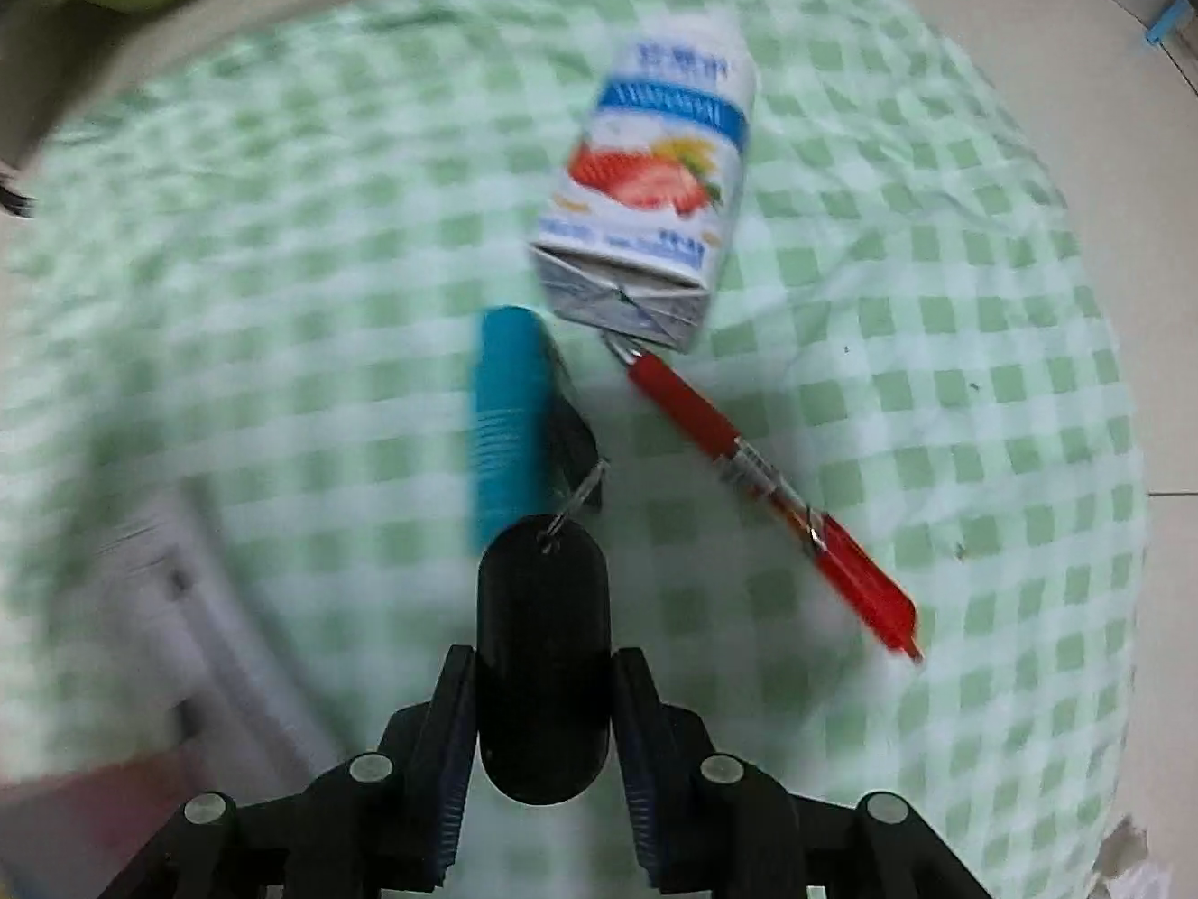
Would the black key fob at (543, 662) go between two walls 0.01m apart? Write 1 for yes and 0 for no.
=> 0
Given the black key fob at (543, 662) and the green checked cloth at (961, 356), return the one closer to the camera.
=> black key fob
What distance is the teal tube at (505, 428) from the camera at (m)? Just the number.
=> 0.137
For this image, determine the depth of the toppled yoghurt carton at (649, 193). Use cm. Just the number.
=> 11.9
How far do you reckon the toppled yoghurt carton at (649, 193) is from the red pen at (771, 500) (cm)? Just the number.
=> 8.8
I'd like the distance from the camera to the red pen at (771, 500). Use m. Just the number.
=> 0.145
